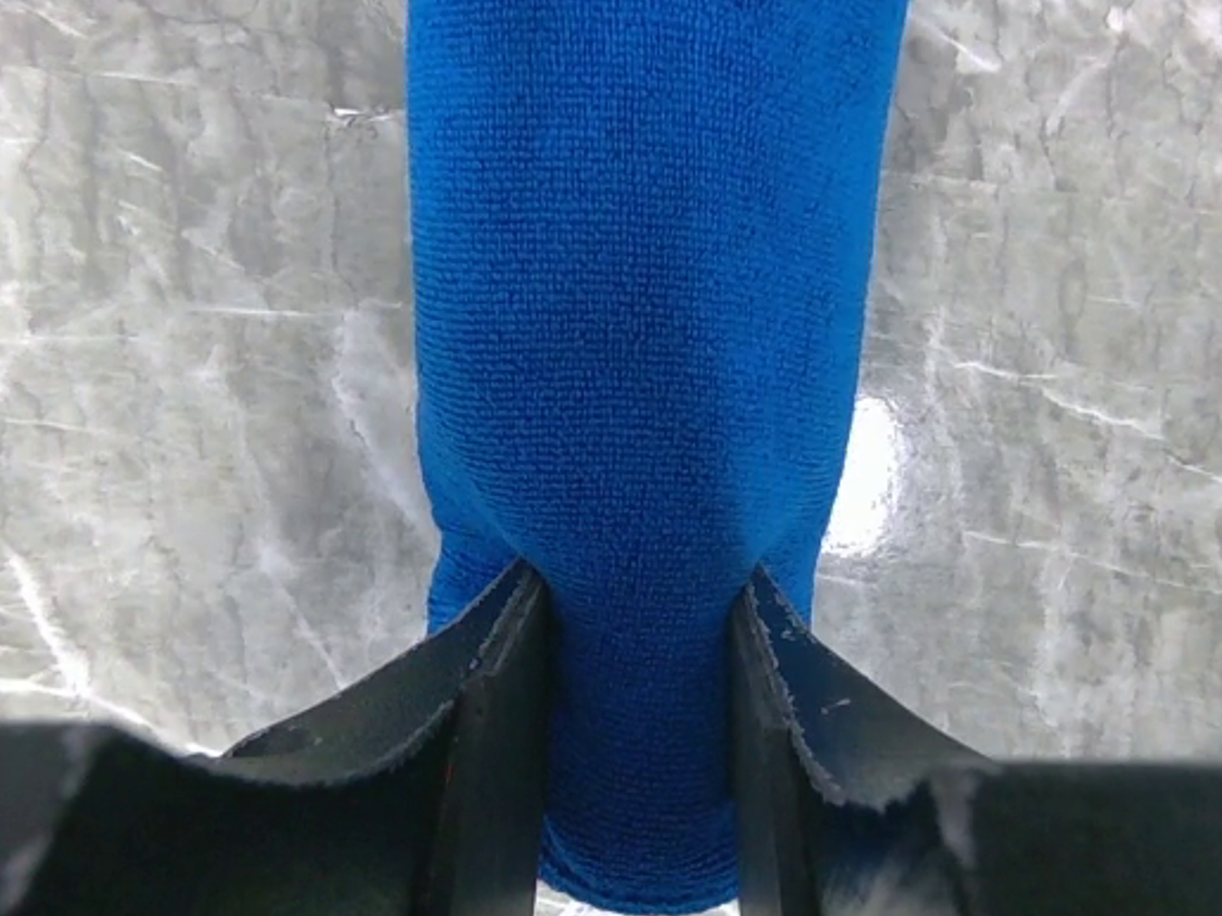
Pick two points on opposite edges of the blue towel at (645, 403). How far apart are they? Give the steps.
Real span ~ 6.3 cm
Edges: (418, 403), (853, 403)
Span in the image = 853 - 418 = 435 px
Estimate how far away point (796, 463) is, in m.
0.132
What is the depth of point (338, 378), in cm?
16.9
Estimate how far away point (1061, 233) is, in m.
0.177
